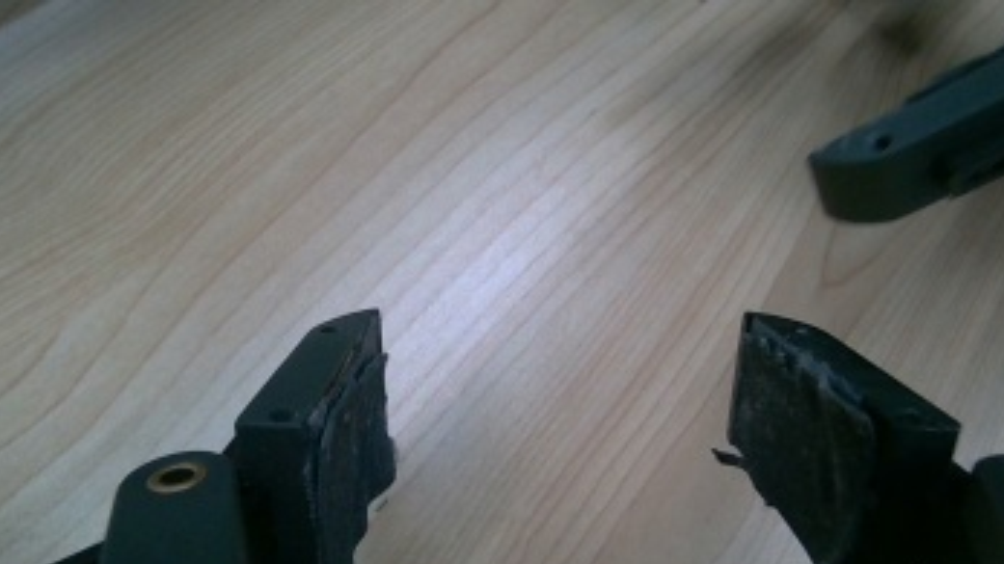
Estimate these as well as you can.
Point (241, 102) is 0.0 centimetres above the work surface.
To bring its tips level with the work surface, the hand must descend 3.5 centimetres.
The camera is 13.6 centimetres above the work surface.
